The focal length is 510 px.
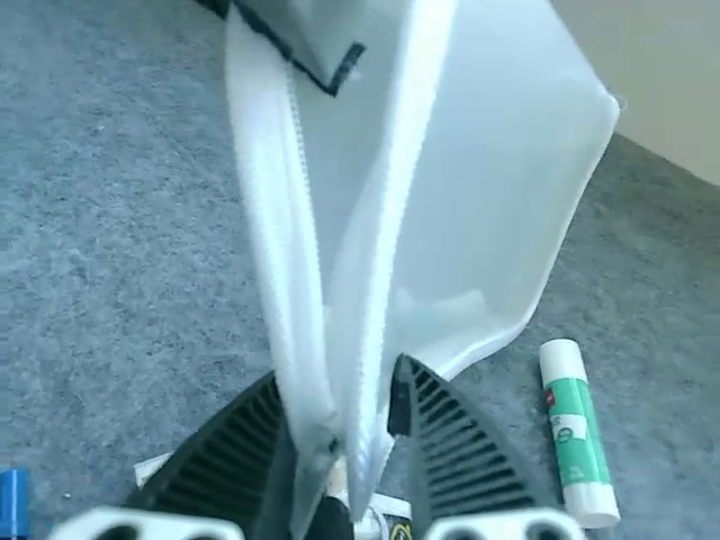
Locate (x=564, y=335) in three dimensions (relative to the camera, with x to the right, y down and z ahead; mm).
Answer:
(106, 36, 281)

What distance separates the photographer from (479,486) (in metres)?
0.083

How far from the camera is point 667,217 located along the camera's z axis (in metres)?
0.373

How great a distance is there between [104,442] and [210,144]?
0.210 m

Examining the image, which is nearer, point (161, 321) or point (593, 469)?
point (593, 469)

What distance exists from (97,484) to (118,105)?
0.272 meters

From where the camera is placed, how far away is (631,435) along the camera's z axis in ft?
0.807

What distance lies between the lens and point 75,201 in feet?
0.954

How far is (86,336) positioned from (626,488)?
0.255 meters

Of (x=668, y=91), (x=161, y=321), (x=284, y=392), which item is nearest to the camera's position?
(x=284, y=392)

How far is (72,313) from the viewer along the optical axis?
24.2cm

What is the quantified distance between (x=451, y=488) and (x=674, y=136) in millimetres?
431

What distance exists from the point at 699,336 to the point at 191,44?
0.443 metres

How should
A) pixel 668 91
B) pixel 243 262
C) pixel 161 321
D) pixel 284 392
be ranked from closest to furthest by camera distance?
pixel 284 392 < pixel 161 321 < pixel 243 262 < pixel 668 91

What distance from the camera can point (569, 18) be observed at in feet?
1.397

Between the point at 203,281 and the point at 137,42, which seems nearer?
the point at 203,281

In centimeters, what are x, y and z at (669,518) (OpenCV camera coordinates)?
(13.0, 10.8, 22.1)

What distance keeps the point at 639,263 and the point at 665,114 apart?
158 mm

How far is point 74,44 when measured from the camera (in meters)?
0.412

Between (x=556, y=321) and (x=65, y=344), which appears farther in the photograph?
(x=556, y=321)

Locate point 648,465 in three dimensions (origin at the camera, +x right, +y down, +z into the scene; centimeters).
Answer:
(12.9, 9.1, 23.7)

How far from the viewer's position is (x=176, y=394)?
22.3cm

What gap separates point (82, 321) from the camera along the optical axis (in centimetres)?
24.0
